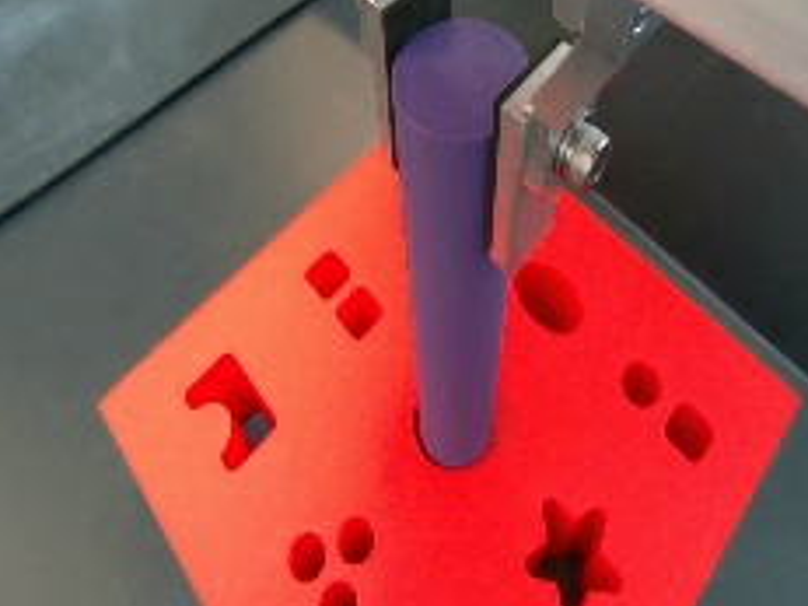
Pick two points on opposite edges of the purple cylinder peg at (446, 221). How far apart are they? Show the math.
Actual span ≈ 13.3 cm
Endpoints: (426, 448), (464, 19)
Span in pixels = √((464 - 426)² + (448 - 19)²) = 431 px
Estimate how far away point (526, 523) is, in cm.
22.2
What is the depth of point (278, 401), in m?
0.246
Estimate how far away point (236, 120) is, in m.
0.386
